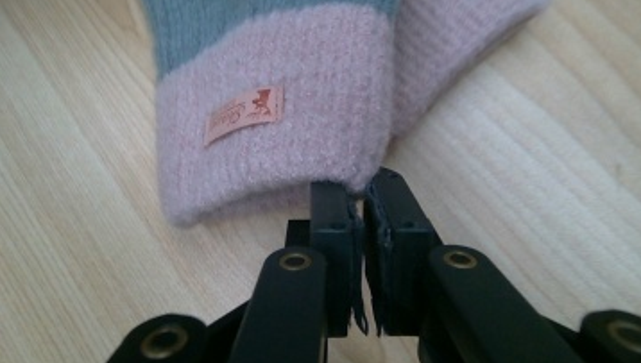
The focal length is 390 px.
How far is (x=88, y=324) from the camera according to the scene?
0.440 feet

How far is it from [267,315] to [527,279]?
0.103 meters

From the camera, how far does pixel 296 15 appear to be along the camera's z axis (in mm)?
101

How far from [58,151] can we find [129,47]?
0.048 m

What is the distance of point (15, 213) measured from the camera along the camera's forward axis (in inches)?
5.66

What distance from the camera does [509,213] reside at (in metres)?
0.130

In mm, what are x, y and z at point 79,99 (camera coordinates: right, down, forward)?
(-94, -32, 149)

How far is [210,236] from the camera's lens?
0.135 m

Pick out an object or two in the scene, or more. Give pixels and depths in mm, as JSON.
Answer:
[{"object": "knitted glove", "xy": [282, 63], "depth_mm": 97}]

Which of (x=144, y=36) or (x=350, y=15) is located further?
(x=144, y=36)

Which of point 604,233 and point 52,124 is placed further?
point 52,124

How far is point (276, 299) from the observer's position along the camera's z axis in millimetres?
61

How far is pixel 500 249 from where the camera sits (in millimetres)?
129

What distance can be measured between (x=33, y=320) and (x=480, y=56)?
0.590 feet

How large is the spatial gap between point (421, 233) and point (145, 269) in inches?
4.03

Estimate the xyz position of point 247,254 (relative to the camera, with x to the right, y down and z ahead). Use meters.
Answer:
(-0.024, 0.025, 0.132)

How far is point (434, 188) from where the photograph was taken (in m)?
0.133
